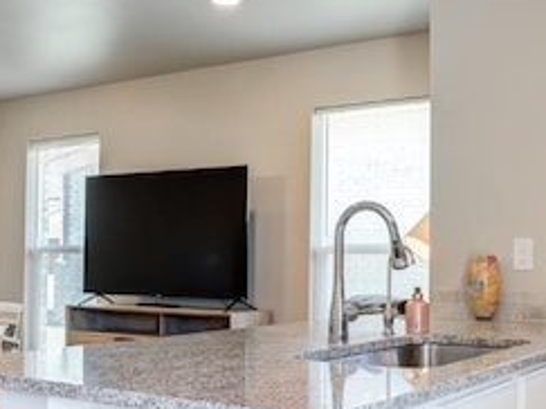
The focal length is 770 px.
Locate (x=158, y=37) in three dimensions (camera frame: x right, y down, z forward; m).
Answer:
(-0.67, -1.01, 4.92)

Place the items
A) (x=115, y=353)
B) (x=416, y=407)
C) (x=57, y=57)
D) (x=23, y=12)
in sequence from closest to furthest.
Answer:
1. (x=416, y=407)
2. (x=115, y=353)
3. (x=23, y=12)
4. (x=57, y=57)

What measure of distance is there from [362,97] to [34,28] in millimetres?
1956

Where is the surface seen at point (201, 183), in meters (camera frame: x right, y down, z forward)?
(-0.47, -0.14, 5.38)

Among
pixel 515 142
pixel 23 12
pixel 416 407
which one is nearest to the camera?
pixel 416 407

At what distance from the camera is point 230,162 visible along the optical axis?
549 cm

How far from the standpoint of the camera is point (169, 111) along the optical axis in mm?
5875

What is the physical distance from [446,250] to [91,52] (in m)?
3.12

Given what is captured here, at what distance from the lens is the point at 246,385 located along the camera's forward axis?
1.52 m

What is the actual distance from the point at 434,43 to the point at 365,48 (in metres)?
1.58

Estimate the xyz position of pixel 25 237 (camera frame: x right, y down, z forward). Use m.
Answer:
(-2.04, 0.29, 6.85)

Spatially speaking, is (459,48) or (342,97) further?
(342,97)

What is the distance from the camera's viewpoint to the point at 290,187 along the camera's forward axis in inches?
203

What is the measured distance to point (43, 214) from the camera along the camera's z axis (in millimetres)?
6799

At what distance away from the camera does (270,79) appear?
17.4ft

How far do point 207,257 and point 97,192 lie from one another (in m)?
1.13

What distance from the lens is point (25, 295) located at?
680 centimetres

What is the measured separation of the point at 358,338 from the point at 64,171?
4760mm

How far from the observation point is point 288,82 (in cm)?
520

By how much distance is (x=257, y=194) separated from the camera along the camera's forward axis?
534cm

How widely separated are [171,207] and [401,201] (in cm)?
171

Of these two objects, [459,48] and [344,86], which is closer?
[459,48]

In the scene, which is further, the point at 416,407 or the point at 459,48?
the point at 459,48
